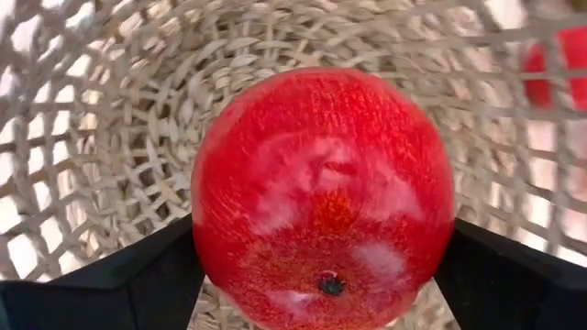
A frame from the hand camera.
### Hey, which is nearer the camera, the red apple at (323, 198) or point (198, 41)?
red apple at (323, 198)

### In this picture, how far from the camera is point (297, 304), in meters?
0.079

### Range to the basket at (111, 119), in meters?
0.223

